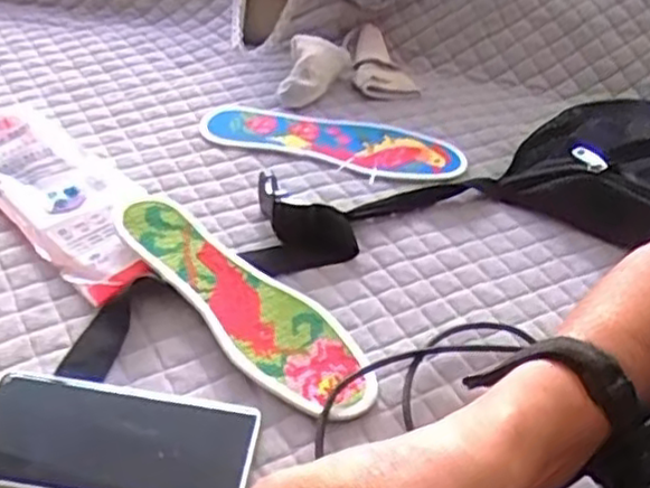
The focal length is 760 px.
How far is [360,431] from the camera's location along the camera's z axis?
472 millimetres

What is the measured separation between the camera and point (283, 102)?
76.1cm

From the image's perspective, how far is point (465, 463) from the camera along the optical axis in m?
0.245

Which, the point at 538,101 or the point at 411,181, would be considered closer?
the point at 411,181

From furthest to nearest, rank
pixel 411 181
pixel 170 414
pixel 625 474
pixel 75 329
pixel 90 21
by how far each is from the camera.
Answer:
pixel 90 21, pixel 411 181, pixel 75 329, pixel 170 414, pixel 625 474

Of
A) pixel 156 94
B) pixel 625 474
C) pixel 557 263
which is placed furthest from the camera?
pixel 156 94

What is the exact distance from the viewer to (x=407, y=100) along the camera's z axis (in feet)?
2.606

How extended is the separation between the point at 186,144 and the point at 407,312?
277 mm

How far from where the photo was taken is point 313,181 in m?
0.676

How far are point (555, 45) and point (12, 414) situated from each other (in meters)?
0.678

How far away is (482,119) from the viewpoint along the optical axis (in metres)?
0.781

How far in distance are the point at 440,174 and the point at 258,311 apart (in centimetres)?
24.3

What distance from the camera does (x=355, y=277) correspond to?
58.0cm

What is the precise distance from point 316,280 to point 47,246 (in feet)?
0.654

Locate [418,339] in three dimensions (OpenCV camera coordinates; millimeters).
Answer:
(65, 67, 530)

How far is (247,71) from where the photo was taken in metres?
0.826

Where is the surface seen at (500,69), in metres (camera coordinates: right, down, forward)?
(0.198, -0.196, 0.854)

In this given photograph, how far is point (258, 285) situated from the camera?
1.815ft

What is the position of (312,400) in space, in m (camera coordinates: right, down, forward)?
(-0.008, 0.099, 0.482)

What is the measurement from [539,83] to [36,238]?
555mm

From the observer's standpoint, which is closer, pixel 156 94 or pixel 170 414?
pixel 170 414

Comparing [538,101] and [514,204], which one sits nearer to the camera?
[514,204]

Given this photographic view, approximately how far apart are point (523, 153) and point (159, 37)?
43.3 centimetres
